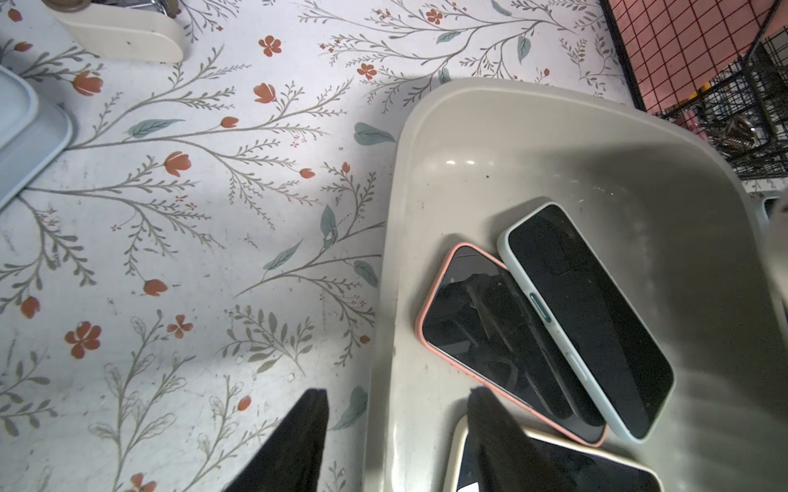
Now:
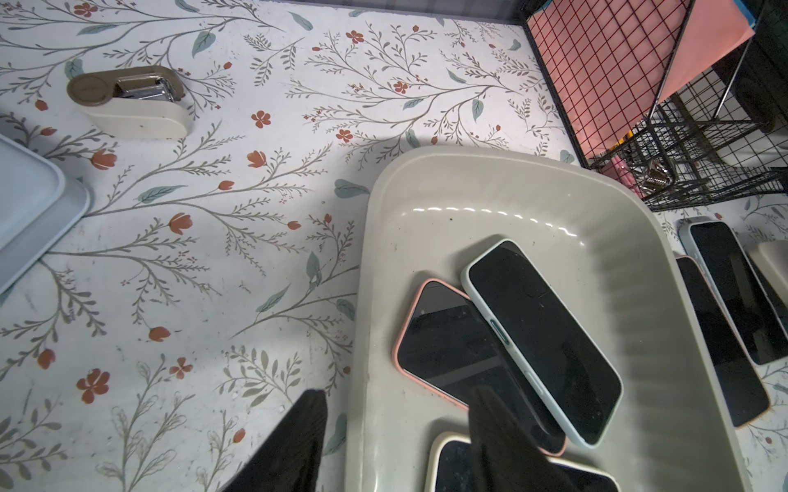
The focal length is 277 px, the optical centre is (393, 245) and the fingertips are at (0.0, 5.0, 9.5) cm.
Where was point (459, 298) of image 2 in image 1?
[495, 267]
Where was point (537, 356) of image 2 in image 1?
[581, 337]
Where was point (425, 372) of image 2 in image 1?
[452, 348]
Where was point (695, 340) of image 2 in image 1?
[776, 321]
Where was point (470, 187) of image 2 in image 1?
[515, 137]
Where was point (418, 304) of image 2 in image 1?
[447, 270]
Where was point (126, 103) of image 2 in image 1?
[108, 11]
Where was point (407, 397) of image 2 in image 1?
[431, 373]
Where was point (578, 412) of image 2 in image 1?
[624, 402]
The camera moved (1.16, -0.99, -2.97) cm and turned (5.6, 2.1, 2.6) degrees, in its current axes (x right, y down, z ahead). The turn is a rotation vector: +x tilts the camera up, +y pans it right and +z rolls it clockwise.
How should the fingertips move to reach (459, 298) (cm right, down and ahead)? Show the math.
Same point in image 1: (495, 267)
Lens distortion: small
With the camera's turn undone = (495, 267) rotated by (-5.6, -2.1, -2.6) degrees = (486, 290)
Parallax in x = 486 - 459 = 27 px
Pixels from centre = 486 - 393 = 93 px
Depth = (focal length * move right - pixels from centre * move ahead) / parallax = (277 * 1.16 - 93 * (-2.97)) / 27 = (321.32 - (-276.21)) / 27 = 597.53 / 27 = 22.1 cm
Right of the camera ~ 5.3 cm
Down from the camera ~ 4.0 cm
Offset = (right, down, depth) - fingertips = (5.3, 4.0, 22.1) - (0.0, 5.0, 9.5) = (5.3, -1.0, 12.6) cm
Between the fingers? no
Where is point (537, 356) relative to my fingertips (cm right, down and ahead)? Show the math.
Same point in image 1: (581, 337)
Lens distortion: small
With the camera's turn undone = (581, 337) rotated by (-5.6, -2.1, -2.6) degrees = (578, 357)
Parallax in x = 578 - 537 = 41 px
Pixels from centre = 578 - 393 = 185 px
Depth = (focal length * move right - pixels from centre * move ahead) / parallax = (277 * 1.16 - 185 * (-2.97)) / 41 = (321.32 - (-549.45)) / 41 = 870.77 / 41 = 21.2 cm
Right of the camera ~ 11.1 cm
Down from the camera ~ 7.9 cm
Offset = (right, down, depth) - fingertips = (11.1, 7.9, 21.2) - (0.0, 5.0, 9.5) = (11.1, 2.9, 11.7) cm
Between the fingers? no
